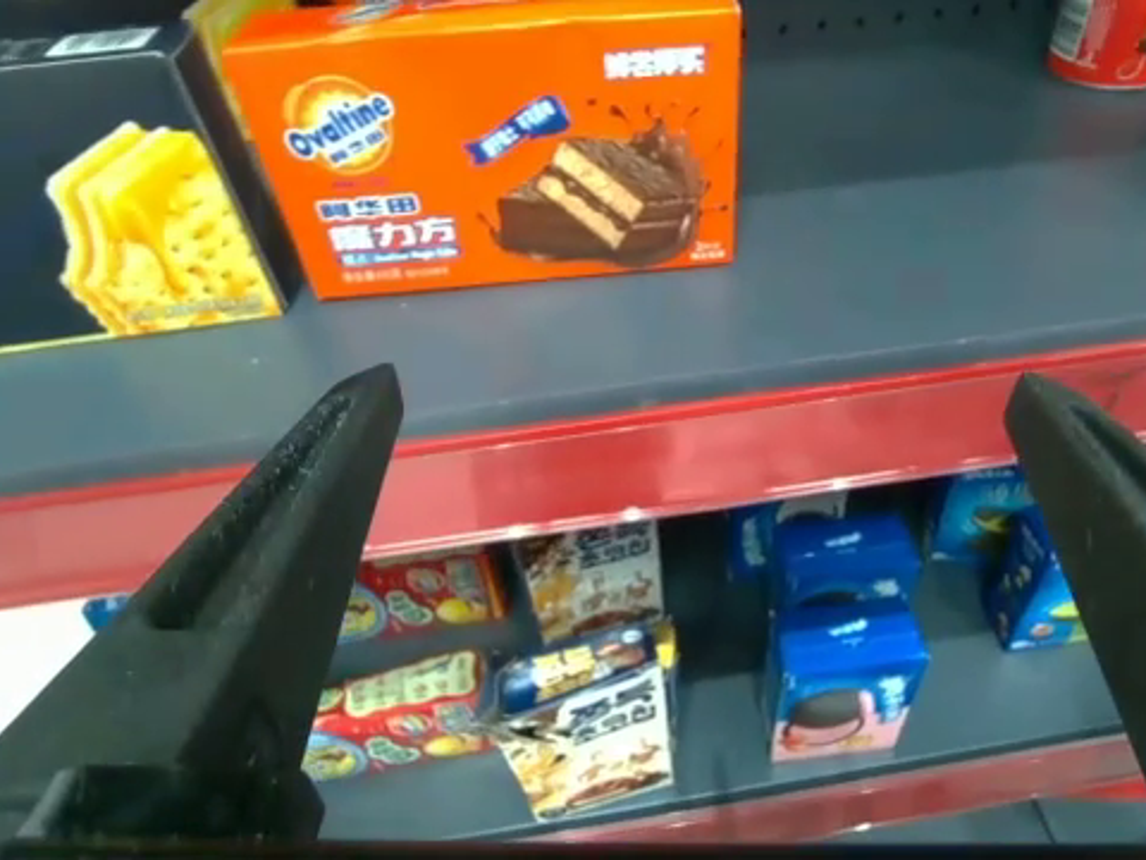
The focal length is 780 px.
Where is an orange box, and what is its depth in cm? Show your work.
Location: (495, 134)
Opposite edges: (260, 157), (737, 123)
Size in pixels = √((737 - 260)² + (157 - 123)²) = 478 px
Actual size ≈ 16.8 cm
Distance = focal length × actual size / size in pixels = 780 × 16.8 / 478 = 27.4 cm
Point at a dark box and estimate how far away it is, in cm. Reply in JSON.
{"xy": [82, 223], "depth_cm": 26.7}
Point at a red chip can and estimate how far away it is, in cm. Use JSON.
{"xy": [1116, 37], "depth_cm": 41.8}
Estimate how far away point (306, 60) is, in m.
0.249
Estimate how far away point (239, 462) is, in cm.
25.8
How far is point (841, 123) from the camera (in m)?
0.425
